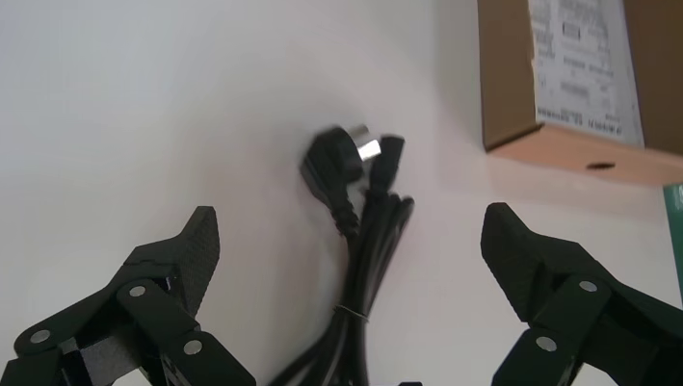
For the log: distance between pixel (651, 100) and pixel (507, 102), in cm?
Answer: Roughly 18 centimetres in a straight line.
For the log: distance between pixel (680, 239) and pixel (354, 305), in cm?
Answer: Roughly 32 centimetres in a straight line.
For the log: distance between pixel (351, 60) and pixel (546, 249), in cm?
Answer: Roughly 20 centimetres in a straight line.
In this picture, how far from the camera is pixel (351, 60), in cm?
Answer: 28 centimetres from the camera.
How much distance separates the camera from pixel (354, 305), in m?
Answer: The depth is 0.20 metres.
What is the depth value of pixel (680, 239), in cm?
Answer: Approximately 36 centimetres.
